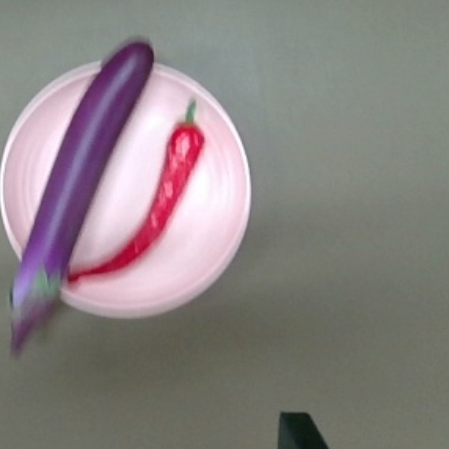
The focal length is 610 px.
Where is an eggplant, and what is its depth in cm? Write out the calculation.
Position in the image: (101, 115)
Endpoints: (46, 184), (92, 203)
Span in pixels = √((92 - 46)² + (203 - 184)²) = 50 px
Real span ≈ 3.8 cm
Distance = focal length × real span / span in pixels = 610 × 3.8 / 50 = 46.4 cm
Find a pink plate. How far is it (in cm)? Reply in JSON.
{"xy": [203, 237], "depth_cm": 49.3}
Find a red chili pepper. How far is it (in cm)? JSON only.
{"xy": [186, 143], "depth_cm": 47.6}
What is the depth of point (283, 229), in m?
0.499
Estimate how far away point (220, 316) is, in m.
0.504
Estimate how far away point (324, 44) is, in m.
0.491
